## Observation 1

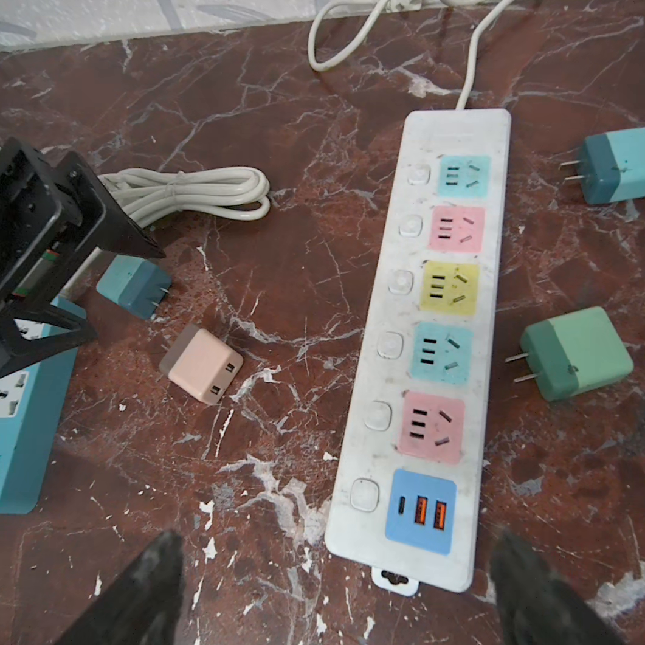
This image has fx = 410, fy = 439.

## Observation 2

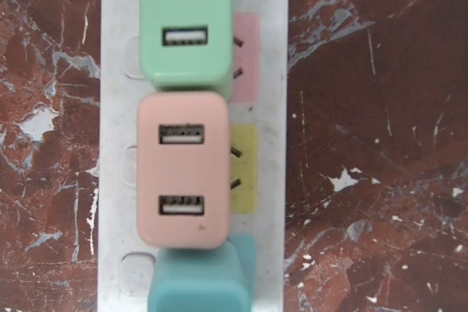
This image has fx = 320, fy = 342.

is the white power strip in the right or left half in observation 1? right
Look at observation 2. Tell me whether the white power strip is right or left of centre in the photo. left
